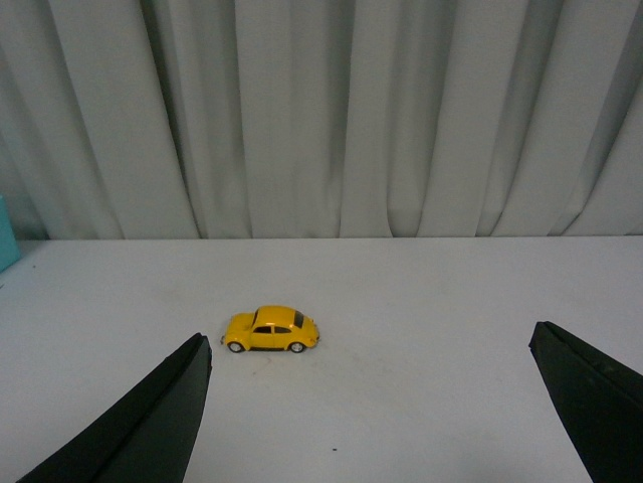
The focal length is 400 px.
- Find the distance between the yellow beetle toy at column 269, row 330 and the camera. I need it in millimeters. A rough figure will do.
- 410 millimetres
- Find the distance between the spot at column 81, row 154 and the camera. I need it in millimeters. A rough figure will do.
- 576 millimetres
- Find the distance between the spot at column 446, row 418 and the camera. I need it in millimeters. A rough figure will do.
- 372 millimetres
- Find the distance between the spot at column 246, row 308 and the camera. I need it in millimeters. A rough figure will do.
- 515 millimetres
- Find the distance between the spot at column 183, row 431 and the camera. I need it in millimeters. A rough figure will do.
- 85 millimetres
- Find the distance between the spot at column 5, row 318 and the camera. I need it in millimeters. A rough figure will do.
- 499 millimetres
